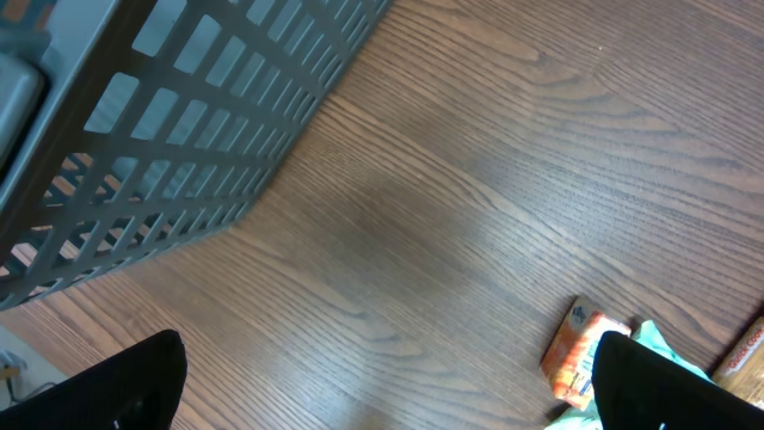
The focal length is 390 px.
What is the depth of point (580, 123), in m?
0.34
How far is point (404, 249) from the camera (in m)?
0.37
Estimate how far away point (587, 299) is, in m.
0.34
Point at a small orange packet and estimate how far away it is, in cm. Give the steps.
Position in the image: (568, 358)
Endpoints: (556, 397), (604, 314)
Size in the image = sqrt((604 - 556)^2 + (397 - 314)^2) = 96 px
True size: about 7.4 cm
Distance = focal length * true size / size in the image = 390 * 7.4 / 96 = 30.1 cm
